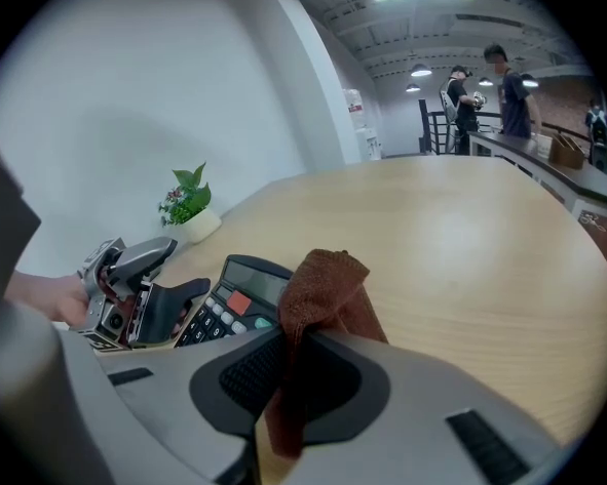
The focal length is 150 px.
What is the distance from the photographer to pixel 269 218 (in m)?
0.37

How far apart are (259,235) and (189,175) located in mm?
326

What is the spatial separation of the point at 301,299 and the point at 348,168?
545 mm

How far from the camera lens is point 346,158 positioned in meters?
1.10

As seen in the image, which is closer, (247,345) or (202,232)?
(247,345)

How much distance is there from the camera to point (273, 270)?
0.459 feet

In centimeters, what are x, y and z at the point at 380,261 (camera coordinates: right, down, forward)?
(8.6, 2.1, 16.2)

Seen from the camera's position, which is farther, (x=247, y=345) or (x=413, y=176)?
(x=413, y=176)

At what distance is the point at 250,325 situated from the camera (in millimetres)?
119

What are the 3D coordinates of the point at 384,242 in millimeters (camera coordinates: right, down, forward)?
(102, 0, 184)

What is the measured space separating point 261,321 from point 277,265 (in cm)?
5.4

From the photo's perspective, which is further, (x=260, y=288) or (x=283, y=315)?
(x=260, y=288)

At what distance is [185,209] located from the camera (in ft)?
1.27

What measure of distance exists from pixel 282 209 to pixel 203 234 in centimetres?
27.1

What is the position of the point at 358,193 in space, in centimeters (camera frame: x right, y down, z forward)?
(12.2, -10.8, 32.4)

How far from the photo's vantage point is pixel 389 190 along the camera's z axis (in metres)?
0.29

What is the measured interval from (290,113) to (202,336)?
129.4 cm

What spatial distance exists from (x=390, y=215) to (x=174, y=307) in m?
0.33

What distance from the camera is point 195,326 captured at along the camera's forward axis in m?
0.13

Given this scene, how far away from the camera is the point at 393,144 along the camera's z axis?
386.7 cm

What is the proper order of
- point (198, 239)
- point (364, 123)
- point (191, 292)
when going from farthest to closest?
1. point (364, 123)
2. point (198, 239)
3. point (191, 292)

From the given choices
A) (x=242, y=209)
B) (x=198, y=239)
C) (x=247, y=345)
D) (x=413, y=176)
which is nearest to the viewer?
(x=247, y=345)

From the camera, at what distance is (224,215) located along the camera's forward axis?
1.929ft
